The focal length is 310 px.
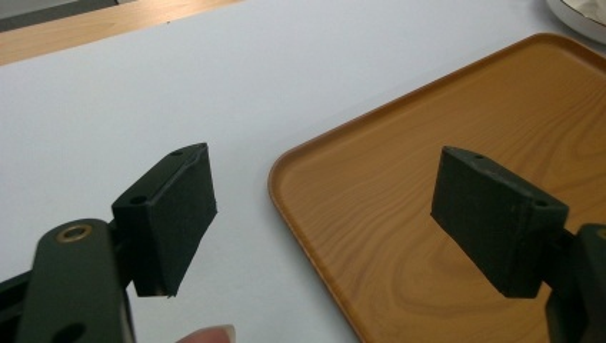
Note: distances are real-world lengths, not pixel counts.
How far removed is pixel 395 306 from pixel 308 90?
198 millimetres

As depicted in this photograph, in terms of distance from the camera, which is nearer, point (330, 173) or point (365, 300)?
point (365, 300)

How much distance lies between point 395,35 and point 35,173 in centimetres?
36.4

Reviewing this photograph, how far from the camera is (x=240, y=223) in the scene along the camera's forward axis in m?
0.220

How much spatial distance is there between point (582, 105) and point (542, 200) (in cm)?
31.4

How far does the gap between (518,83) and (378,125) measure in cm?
16.1

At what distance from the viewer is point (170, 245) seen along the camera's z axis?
3.14 inches

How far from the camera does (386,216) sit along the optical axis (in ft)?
0.738

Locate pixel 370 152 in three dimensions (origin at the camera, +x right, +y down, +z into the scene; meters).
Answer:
(0.056, -0.016, 0.256)

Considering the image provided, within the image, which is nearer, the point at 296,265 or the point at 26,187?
the point at 296,265

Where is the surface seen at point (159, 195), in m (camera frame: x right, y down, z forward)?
(-0.035, 0.006, 0.076)

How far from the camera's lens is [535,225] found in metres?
0.073

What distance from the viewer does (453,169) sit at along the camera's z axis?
98 mm

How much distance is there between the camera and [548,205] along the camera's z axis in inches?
2.84

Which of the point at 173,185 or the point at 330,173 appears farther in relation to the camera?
the point at 330,173

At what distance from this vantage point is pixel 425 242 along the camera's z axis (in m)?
0.216

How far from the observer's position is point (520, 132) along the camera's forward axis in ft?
0.897
